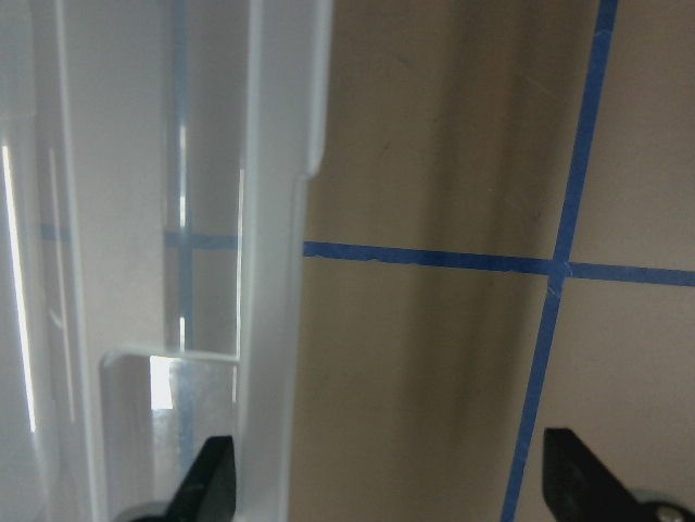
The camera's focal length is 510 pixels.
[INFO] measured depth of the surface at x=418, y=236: 31.4 cm
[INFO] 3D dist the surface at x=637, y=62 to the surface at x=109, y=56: 29.9 cm
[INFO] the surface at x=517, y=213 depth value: 30.8 cm
